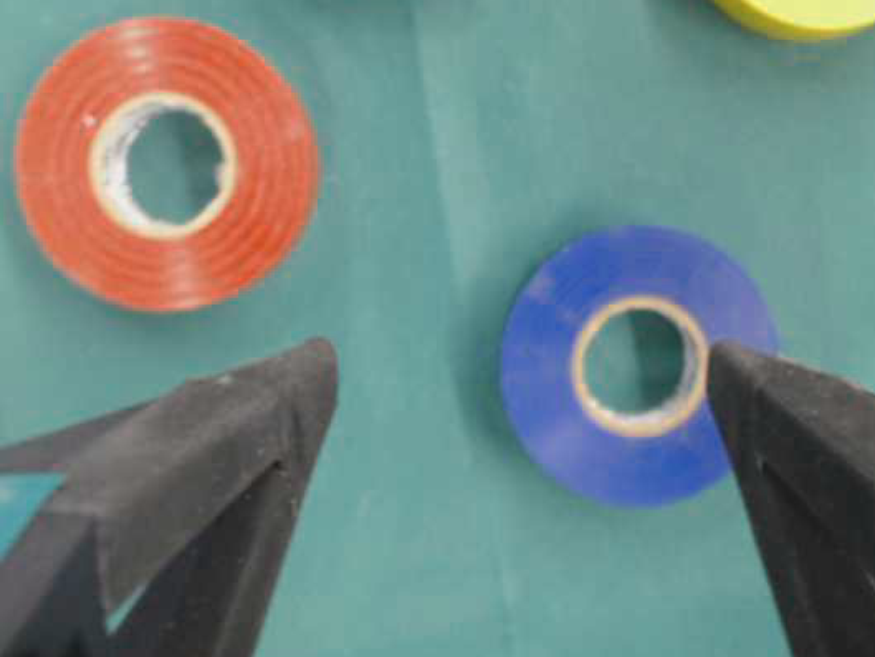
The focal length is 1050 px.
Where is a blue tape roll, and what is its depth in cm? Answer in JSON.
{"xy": [649, 459], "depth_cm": 27.8}
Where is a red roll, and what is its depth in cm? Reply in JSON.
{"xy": [138, 70], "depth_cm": 26.7}
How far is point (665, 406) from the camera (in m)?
0.287
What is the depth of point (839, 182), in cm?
29.7
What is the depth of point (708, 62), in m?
0.293
